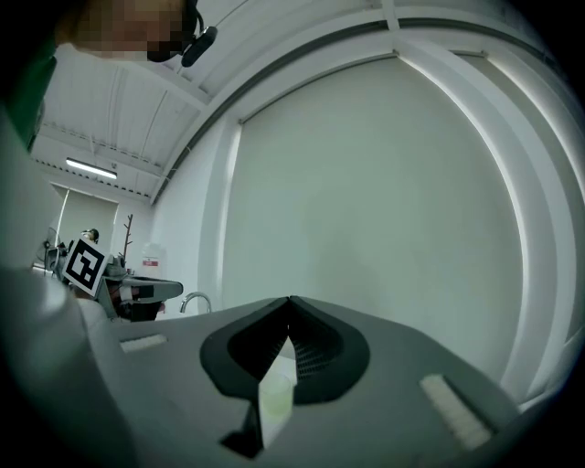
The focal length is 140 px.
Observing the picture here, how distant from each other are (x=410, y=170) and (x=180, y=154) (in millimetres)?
2894

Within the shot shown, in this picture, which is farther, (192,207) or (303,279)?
(192,207)

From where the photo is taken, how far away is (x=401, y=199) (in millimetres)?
423

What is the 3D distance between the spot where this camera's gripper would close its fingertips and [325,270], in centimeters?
44.6

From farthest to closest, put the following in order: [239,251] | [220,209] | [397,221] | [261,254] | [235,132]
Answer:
[235,132] > [220,209] > [239,251] > [261,254] > [397,221]

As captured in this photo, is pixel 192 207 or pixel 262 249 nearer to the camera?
pixel 262 249

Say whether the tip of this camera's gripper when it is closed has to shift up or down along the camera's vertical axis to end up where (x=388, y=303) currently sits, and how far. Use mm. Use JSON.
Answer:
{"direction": "down", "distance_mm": 187}

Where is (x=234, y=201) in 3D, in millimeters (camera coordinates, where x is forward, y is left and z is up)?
(948, 418, 221)

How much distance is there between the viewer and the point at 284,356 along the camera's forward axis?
480 mm

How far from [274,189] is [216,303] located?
858mm

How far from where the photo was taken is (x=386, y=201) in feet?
1.484

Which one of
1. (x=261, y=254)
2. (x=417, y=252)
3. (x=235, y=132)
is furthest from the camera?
(x=235, y=132)

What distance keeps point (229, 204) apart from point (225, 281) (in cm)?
55.8

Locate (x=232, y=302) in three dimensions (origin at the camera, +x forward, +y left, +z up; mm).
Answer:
(763, 368, -434)

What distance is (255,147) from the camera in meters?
0.976

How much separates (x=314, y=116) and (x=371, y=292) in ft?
3.298

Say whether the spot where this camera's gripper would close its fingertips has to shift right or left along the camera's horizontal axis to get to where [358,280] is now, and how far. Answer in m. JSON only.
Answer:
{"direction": "right", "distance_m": 0.245}

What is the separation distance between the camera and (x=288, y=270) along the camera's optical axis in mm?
607

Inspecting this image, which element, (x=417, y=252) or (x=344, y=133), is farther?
(x=344, y=133)

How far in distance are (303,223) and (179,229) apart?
4.238 feet

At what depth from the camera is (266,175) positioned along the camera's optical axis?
82.1cm

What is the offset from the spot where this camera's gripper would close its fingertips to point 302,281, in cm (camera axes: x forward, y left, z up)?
(45.5, -4.9, -15.4)

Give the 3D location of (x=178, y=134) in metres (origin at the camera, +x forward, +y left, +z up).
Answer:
(1.530, 1.782, 1.529)

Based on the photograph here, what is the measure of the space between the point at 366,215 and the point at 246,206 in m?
0.696

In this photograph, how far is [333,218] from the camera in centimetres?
54.8

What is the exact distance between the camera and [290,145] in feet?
2.540

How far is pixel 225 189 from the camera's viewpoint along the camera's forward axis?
1.052m
